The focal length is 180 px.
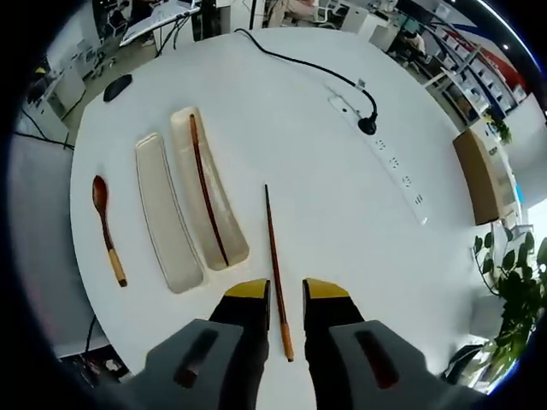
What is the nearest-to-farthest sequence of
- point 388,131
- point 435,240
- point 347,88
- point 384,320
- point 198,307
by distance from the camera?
point 198,307
point 384,320
point 435,240
point 388,131
point 347,88

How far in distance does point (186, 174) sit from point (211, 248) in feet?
0.34

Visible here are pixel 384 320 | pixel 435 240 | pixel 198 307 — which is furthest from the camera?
pixel 435 240

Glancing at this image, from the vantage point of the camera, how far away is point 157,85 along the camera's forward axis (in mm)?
273

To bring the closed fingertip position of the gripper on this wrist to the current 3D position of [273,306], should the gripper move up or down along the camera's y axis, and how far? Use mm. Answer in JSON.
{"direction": "down", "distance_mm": 71}

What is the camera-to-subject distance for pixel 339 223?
23.1 cm

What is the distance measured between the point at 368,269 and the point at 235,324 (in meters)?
0.21

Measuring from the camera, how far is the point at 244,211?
0.714 ft

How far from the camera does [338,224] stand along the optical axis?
0.755 ft

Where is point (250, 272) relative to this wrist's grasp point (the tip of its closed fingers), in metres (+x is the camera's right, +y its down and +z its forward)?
(-0.049, 0.030, 0.067)

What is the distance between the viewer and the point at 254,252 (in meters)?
0.20

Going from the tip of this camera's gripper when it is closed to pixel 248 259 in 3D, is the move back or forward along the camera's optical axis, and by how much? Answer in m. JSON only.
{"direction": "forward", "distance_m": 0.072}

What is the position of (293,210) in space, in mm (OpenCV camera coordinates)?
(13, 15, 228)

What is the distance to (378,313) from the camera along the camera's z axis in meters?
0.20

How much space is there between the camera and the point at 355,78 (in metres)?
0.37

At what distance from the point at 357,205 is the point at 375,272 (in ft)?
0.33

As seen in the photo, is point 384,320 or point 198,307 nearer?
point 198,307

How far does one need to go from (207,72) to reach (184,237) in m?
0.35

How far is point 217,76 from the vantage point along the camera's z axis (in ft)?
0.97

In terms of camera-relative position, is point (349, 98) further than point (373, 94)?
No

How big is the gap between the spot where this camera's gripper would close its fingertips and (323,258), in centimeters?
9.6

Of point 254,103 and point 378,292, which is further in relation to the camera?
point 254,103

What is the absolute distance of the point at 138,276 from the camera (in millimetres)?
164

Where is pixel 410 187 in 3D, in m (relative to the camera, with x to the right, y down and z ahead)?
(0.237, -0.021, 0.276)

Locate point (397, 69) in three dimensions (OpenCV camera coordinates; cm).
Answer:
(47.9, -54.2, 49.2)

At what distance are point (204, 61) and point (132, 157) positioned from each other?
0.29 metres

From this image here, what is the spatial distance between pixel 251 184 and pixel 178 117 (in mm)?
170
